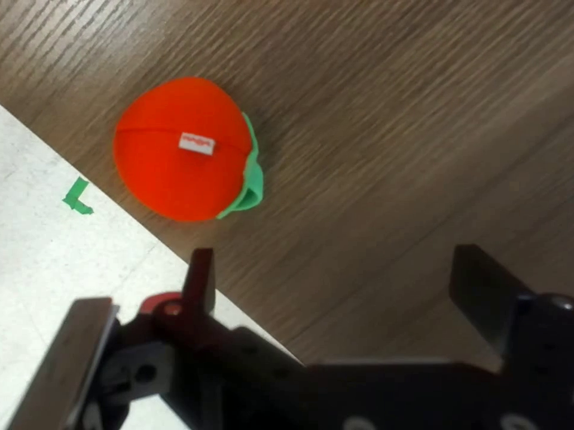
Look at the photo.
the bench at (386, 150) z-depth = 19.7 centimeters.
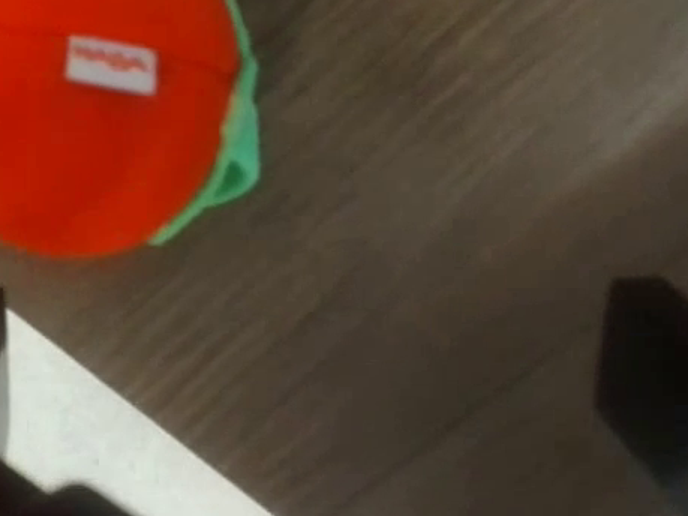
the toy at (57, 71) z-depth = 13.0 centimeters.
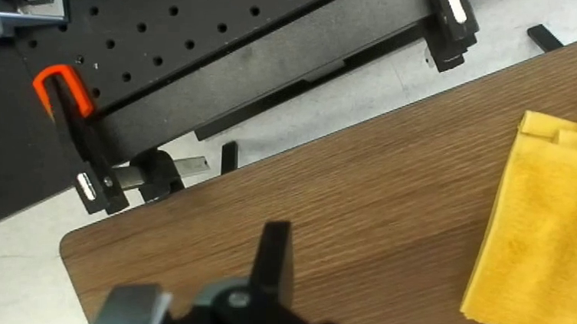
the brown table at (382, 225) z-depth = 46.6 centimeters.
